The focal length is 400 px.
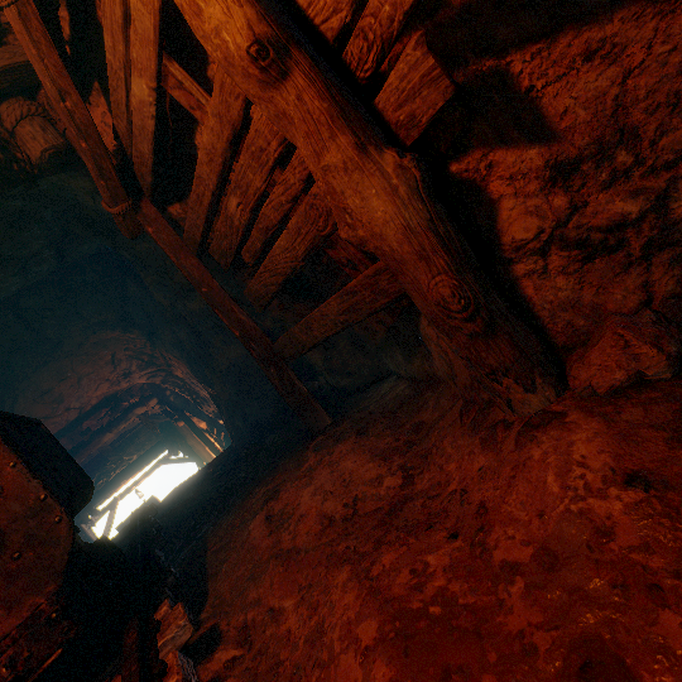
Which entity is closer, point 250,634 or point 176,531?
point 250,634

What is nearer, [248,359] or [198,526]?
[198,526]

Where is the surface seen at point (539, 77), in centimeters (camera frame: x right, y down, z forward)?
(73, -97, 148)

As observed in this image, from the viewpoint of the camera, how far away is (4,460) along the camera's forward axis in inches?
75.8

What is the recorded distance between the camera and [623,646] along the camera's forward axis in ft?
3.20

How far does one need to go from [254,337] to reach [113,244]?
13.3ft

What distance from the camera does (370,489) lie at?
98.9 inches

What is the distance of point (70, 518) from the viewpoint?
6.54ft

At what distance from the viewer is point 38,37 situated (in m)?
2.63

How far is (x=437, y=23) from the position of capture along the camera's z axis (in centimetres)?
148

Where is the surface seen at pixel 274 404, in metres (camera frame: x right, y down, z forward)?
(-1.00, 0.95, 6.05)

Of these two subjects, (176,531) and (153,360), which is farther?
(153,360)

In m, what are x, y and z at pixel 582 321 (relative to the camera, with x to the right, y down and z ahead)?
(0.96, -0.08, 1.65)

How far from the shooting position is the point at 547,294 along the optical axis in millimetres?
1663

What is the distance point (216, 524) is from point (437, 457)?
258 cm

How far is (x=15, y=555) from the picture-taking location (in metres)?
1.88

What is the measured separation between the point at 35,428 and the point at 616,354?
11.6 ft

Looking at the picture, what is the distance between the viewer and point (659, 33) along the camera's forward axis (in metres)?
1.33

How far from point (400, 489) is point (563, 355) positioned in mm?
1165

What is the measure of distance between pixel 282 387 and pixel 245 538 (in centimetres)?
138

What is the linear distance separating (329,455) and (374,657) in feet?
5.88

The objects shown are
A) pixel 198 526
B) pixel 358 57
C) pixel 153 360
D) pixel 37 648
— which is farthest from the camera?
pixel 153 360

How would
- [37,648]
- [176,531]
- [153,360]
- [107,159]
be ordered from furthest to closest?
[153,360]
[176,531]
[107,159]
[37,648]
